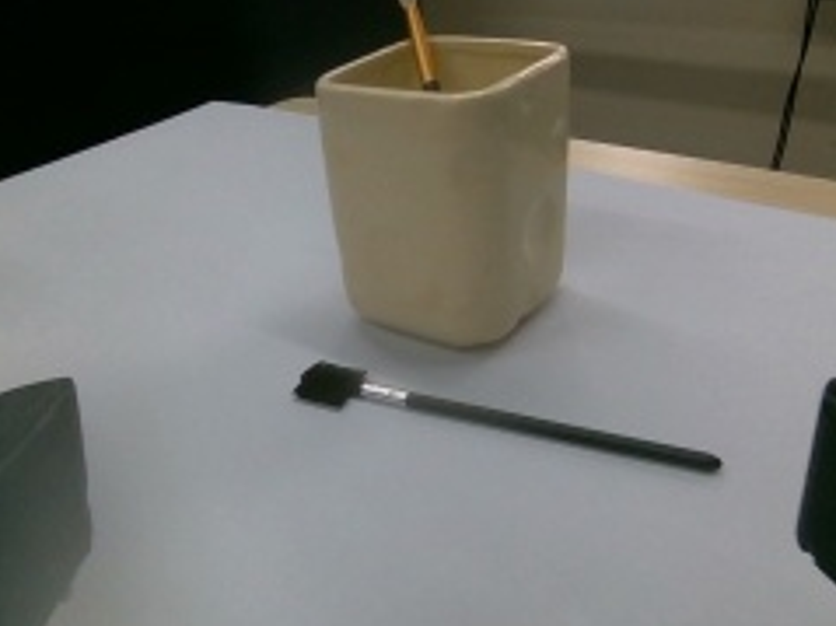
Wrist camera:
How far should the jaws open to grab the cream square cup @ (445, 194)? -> 98 mm.
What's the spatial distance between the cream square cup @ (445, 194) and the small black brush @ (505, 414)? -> 85 mm.
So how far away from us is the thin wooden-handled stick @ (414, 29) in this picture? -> 333 mm.
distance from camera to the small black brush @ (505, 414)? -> 284 mm.
